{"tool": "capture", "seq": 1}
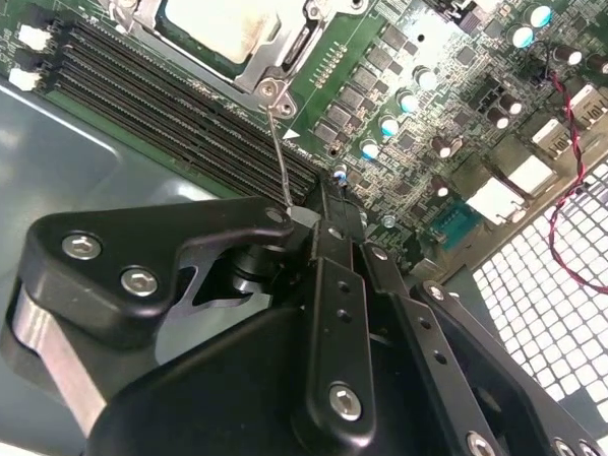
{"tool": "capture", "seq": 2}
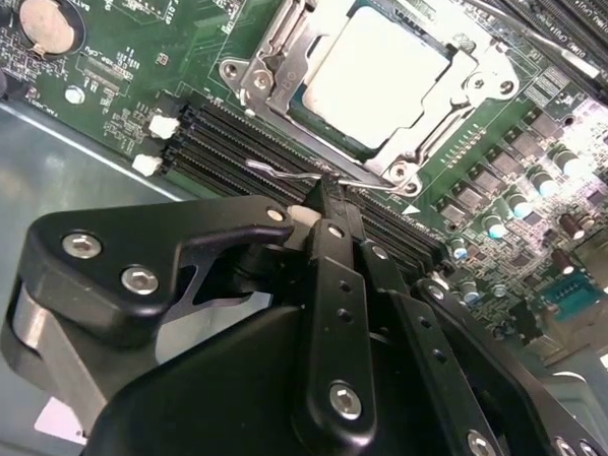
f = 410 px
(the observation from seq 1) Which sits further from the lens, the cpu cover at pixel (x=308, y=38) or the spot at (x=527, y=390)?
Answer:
cpu cover at pixel (x=308, y=38)
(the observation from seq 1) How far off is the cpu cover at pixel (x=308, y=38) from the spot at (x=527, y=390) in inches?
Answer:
6.0
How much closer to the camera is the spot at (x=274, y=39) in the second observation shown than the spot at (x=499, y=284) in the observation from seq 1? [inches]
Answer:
1.3
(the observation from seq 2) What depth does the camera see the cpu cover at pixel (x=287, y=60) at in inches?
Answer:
5.9
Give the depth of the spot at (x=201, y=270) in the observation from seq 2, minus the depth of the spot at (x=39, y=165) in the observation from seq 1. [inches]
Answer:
-3.0
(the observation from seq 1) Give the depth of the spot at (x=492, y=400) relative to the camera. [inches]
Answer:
3.7
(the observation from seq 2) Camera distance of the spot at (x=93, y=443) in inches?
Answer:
2.0
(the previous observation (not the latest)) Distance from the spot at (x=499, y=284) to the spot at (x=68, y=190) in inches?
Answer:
7.6
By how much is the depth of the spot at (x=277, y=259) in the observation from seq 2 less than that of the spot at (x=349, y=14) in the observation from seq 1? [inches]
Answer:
2.5
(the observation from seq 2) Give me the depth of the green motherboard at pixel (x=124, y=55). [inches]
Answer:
6.3
